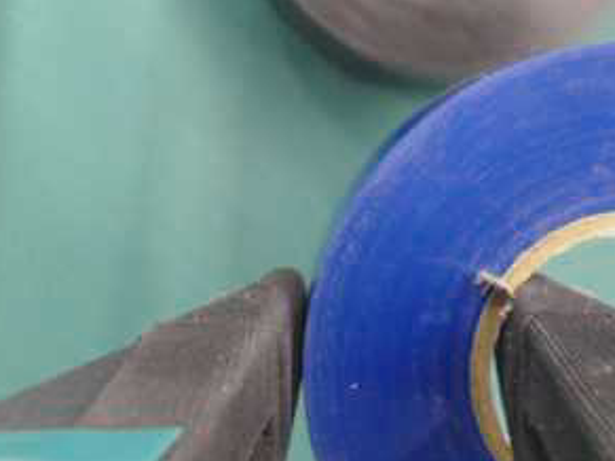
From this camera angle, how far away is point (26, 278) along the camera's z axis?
223mm

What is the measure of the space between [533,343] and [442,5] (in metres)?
0.105

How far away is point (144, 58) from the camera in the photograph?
0.752 ft

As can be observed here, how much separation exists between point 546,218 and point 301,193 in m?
0.091

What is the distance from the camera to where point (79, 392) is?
0.381 ft

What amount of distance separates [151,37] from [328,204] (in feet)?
0.135

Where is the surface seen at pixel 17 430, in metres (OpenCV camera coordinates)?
(-0.022, 0.015, 0.103)

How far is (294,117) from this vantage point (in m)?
0.230

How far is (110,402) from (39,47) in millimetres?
127

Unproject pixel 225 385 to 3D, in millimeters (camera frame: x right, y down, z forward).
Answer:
(-7, 14, 121)

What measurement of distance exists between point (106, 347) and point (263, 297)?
8.0 cm

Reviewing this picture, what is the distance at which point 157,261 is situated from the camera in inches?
8.88

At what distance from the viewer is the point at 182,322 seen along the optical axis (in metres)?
0.142

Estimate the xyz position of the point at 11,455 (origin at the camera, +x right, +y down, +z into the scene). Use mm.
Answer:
(-21, 16, 97)

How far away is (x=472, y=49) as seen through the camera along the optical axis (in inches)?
8.50

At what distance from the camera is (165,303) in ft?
0.738

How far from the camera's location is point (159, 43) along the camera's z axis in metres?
0.230
